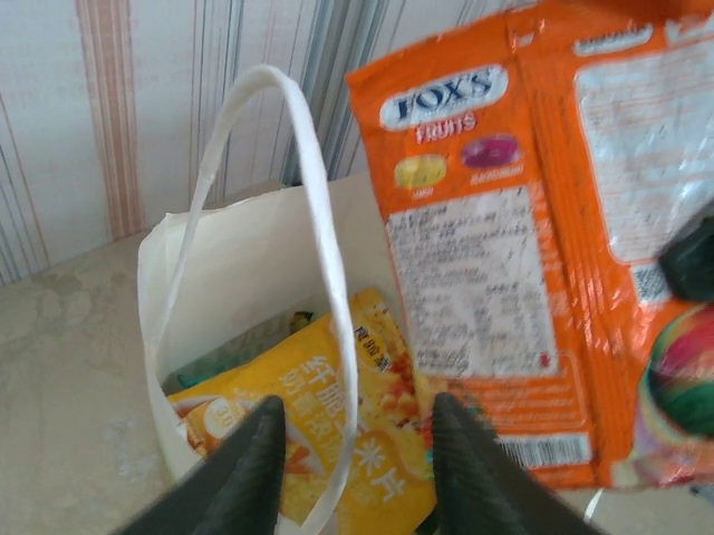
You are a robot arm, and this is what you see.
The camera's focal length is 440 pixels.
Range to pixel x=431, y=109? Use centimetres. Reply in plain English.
The range from the camera to pixel x=431, y=109 is 15.0 centimetres.
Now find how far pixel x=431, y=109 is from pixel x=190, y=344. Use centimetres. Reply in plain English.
distance from pixel x=190, y=344 to pixel x=431, y=109 is roughly 19.2 centimetres
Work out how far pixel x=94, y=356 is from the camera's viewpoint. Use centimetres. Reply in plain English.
Pixel x=94, y=356 has a depth from the camera of 39.5 centimetres.
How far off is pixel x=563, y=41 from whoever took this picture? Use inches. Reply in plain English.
Relative to the camera, pixel x=563, y=41 sits at a depth of 5.4 inches.
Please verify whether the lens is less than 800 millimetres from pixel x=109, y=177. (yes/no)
Yes.
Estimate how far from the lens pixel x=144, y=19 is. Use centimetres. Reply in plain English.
The camera is separated from pixel x=144, y=19 by 37.2 centimetres.
